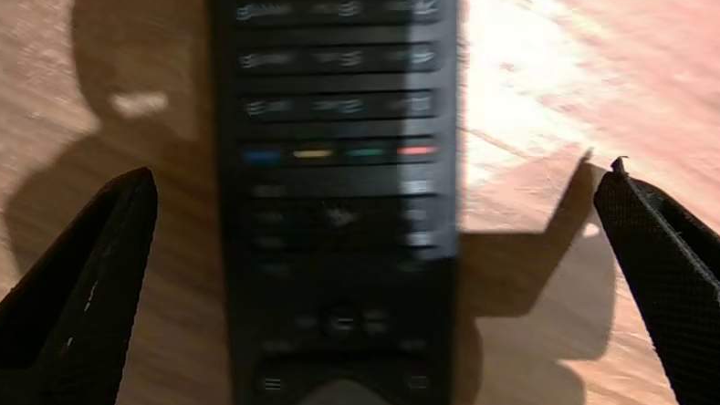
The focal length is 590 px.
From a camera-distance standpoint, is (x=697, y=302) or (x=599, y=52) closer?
(x=697, y=302)

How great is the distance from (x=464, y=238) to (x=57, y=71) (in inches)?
3.75

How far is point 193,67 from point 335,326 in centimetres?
6.2

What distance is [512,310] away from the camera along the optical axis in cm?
13.8

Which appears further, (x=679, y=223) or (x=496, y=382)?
(x=496, y=382)

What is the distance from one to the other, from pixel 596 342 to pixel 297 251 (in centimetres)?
7.5

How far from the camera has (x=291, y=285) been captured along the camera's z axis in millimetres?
116

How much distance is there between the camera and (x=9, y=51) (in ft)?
0.39

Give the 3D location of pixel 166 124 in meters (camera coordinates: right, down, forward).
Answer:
(-0.042, -0.017, 0.125)

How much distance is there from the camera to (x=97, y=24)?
118 millimetres

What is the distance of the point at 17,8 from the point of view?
116 millimetres

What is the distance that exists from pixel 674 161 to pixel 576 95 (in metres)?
0.03

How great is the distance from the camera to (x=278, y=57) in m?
0.11

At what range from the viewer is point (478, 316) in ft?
0.45

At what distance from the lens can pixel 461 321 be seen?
13.8 centimetres

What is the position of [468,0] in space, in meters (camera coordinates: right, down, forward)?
(0.022, -0.041, 0.122)

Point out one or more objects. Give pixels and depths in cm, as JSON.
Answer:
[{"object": "remote control", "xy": [338, 229], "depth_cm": 11.4}]
